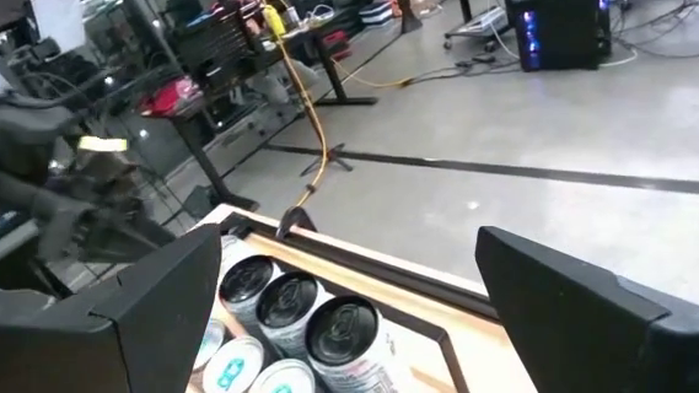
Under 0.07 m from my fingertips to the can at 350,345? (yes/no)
No
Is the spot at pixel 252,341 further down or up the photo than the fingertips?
Down
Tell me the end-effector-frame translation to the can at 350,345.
0.008 m right, then 0.139 m down, then 0.104 m forward
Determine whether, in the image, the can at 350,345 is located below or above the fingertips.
Below
